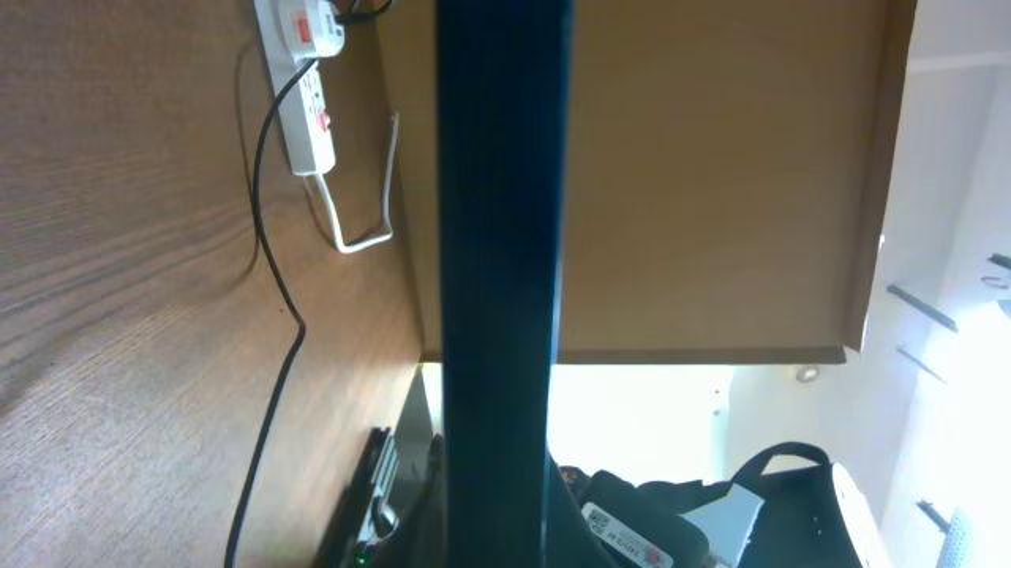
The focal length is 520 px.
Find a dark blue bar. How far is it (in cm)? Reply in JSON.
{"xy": [499, 38], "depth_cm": 5.0}
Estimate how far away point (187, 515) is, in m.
0.306
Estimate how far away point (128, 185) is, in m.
0.279
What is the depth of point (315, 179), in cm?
52.2
